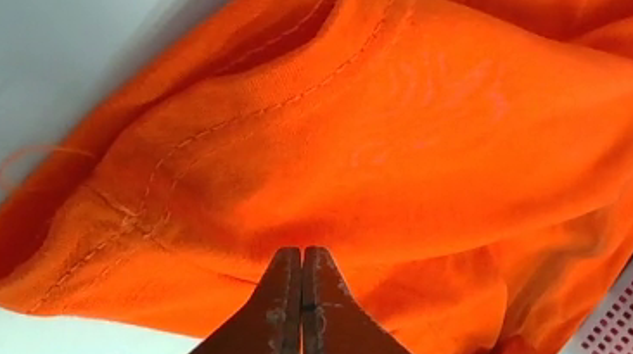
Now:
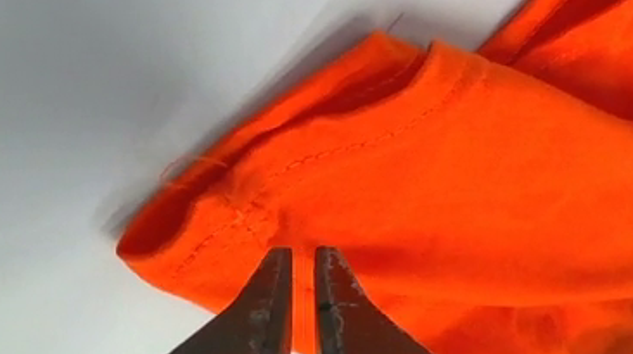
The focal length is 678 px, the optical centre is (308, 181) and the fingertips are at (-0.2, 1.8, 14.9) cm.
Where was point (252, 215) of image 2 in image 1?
[137, 210]
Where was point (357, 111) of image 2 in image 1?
[255, 71]
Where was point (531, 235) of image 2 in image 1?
[466, 177]
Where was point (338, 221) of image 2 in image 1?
[246, 201]
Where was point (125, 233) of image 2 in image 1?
out of view
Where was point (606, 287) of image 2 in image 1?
[540, 214]
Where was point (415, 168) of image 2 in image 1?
[334, 129]
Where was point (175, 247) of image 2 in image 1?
[42, 264]
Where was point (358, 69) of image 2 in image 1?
[254, 17]
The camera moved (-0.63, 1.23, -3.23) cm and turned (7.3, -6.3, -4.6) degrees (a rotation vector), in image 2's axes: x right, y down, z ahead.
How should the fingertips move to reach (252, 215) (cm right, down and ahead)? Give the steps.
Match in image 1: (137, 210)
Lens distortion: small
Without the rotation = (137, 210) rotated by (-7.3, 6.3, 4.6) degrees = (208, 285)
Parallax in y = 285 - 215 = 70 px
Pixels from centre = 285 - 181 = 104 px
Depth = (focal length · move down - pixels from centre · move ahead) / parallax = (678 · 1.23 - 104 · (-3.23)) / 70 = (833.94 - (-335.92)) / 70 = 1169.86 / 70 = 16.7 cm
Right of the camera = (x - centre x) · depth / focal length = (252 - 308) · 16.7 / 678 = -1.4 cm
Down from the camera = (y - centre y) · depth / focal length = (215 - 181) · 16.7 / 678 = 0.8 cm
Offset = (right, down, depth) - fingertips = (-1.4, 0.8, 16.7) - (-0.2, 1.8, 14.9) = (-1.2, -1.0, 1.8) cm
Would the fingertips close on that exact spot? no
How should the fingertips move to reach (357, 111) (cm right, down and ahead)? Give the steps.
Match in image 1: (255, 71)
Lens distortion: small
Without the rotation = (255, 71) rotated by (-7.3, 6.3, 4.6) degrees = (335, 158)
Parallax in y = 158 - 111 = 47 px
Pixels from centre = 158 - 181 = -23 px
Depth = (focal length · move down - pixels from centre · move ahead) / parallax = (678 · 1.23 - (-23) · (-3.23)) / 47 = (833.94 - 74.29) / 47 = 759.65 / 47 = 16.2 cm
Right of the camera = (x - centre x) · depth / focal length = (357 - 308) · 16.2 / 678 = 1.2 cm
Down from the camera = (y - centre y) · depth / focal length = (111 - 181) · 16.2 / 678 = -1.7 cm
Offset = (right, down, depth) - fingertips = (1.2, -1.7, 16.2) - (-0.2, 1.8, 14.9) = (1.4, -3.5, 1.3) cm
Would the fingertips close on that exact spot? no
